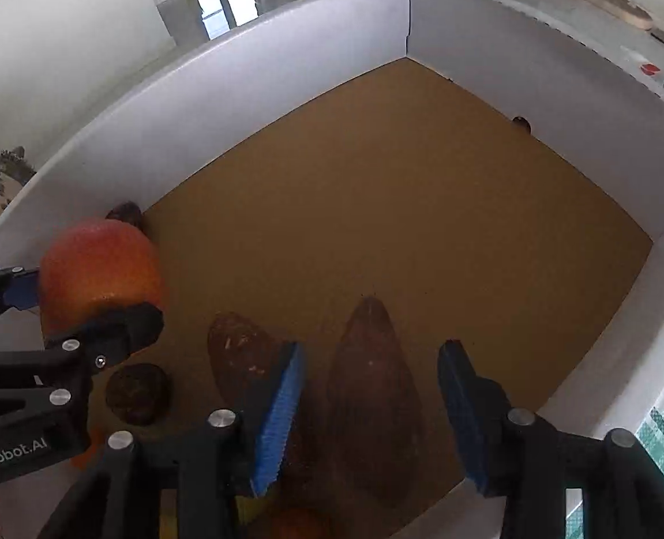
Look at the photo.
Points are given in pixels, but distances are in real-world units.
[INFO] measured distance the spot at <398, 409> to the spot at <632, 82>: 230 mm.
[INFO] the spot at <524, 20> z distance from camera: 172 mm.
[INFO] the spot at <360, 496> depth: 160 mm.
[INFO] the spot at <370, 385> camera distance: 153 mm.
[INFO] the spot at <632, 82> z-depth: 132 mm.
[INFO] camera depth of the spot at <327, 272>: 216 mm.
